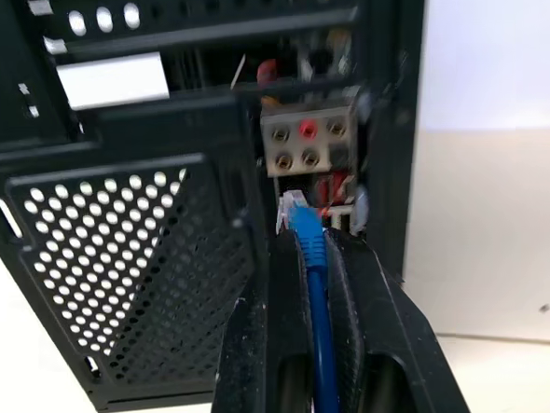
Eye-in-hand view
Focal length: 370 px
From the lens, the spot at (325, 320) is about 7.5 cm away.
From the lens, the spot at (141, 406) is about 22.3 cm away.
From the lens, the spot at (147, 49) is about 12.7 cm away.
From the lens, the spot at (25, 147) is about 14.1 cm away.
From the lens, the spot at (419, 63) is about 12.9 cm away.
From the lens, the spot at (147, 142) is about 14.2 cm away.
